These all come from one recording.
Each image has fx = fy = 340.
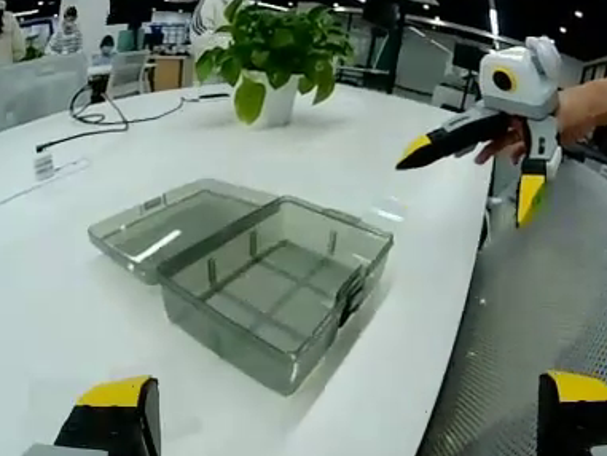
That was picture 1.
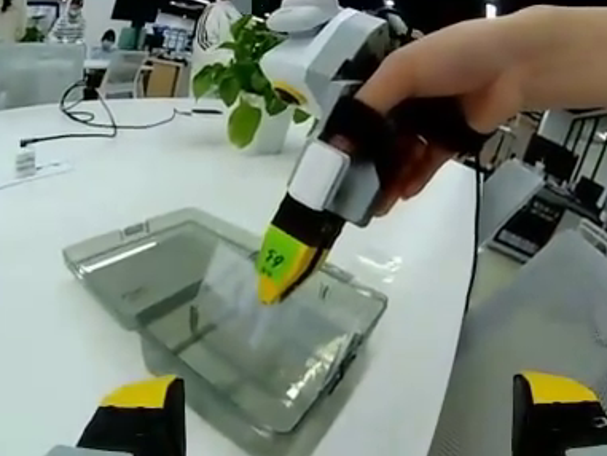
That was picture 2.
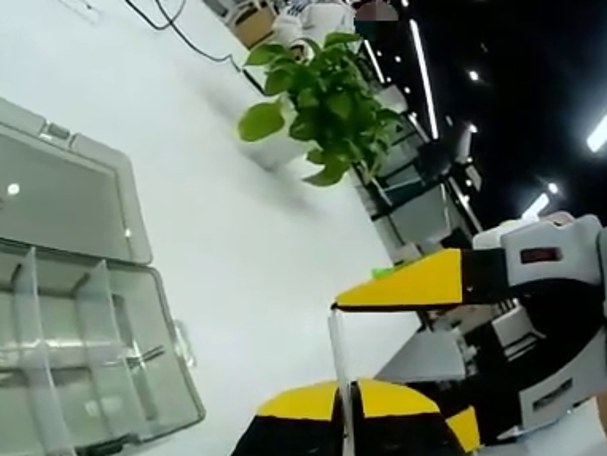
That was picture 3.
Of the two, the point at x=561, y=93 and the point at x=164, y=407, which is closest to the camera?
The point at x=164, y=407
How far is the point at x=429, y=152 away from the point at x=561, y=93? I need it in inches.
81.2 inches
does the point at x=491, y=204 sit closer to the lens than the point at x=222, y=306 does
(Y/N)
N
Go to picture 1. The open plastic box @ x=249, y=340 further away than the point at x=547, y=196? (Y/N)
N
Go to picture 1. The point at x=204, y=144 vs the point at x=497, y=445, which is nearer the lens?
The point at x=497, y=445
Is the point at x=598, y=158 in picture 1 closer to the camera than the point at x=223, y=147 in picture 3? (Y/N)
N
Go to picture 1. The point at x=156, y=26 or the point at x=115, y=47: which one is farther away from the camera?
The point at x=156, y=26
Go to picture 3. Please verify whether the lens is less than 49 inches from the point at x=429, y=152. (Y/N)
N
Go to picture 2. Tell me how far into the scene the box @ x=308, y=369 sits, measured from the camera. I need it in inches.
9.5 inches
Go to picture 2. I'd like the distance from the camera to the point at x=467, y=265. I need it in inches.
19.3 inches
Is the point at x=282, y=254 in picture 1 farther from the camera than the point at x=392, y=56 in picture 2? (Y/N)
Y
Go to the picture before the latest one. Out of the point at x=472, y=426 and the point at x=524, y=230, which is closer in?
The point at x=472, y=426
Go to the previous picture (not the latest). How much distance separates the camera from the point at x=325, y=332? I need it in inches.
11.2 inches
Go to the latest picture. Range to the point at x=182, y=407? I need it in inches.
7.7 inches
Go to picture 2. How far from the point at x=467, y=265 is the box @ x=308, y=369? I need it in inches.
14.2 inches
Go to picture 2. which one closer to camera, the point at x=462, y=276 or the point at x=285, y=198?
The point at x=285, y=198
